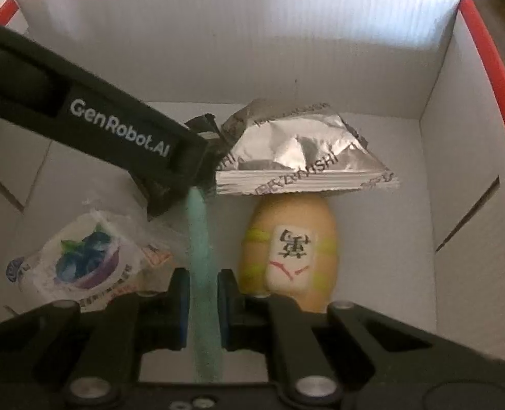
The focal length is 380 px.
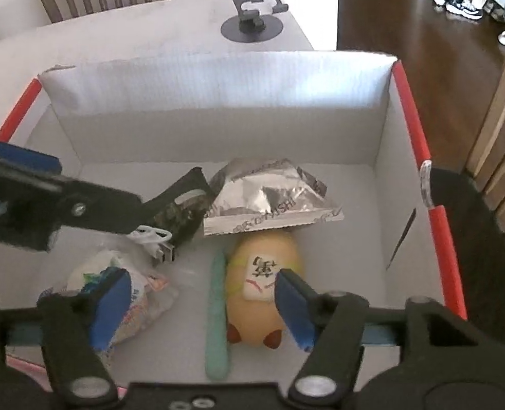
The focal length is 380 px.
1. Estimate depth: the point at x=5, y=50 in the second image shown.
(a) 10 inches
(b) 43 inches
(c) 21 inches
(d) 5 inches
c
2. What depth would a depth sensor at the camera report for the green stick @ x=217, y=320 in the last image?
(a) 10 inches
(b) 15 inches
a
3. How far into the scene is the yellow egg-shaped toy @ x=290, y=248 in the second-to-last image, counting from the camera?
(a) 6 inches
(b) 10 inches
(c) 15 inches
a
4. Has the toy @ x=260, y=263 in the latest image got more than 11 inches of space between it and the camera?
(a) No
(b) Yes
a
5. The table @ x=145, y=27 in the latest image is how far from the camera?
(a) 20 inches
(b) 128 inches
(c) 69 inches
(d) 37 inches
a
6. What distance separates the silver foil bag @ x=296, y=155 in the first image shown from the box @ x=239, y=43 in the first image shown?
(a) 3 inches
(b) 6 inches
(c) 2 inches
a
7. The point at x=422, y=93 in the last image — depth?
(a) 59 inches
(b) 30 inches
a
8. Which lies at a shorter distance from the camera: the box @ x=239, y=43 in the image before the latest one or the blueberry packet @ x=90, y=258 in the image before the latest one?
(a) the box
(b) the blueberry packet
b
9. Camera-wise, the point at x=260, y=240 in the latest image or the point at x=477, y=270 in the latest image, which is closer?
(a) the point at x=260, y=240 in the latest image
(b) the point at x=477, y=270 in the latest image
a
